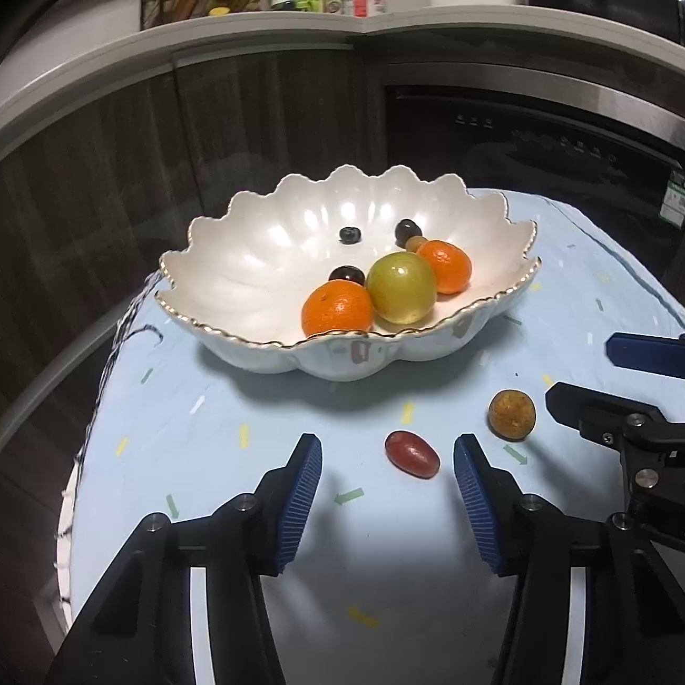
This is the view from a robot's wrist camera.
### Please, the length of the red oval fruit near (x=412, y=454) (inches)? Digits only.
1.2

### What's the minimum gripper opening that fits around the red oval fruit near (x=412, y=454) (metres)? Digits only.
0.019

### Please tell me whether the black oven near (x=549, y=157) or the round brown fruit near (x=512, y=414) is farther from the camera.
black oven

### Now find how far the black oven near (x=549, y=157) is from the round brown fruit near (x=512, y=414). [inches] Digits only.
18.7

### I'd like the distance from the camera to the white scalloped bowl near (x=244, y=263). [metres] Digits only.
0.271

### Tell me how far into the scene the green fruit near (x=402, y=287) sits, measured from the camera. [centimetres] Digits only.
19.7

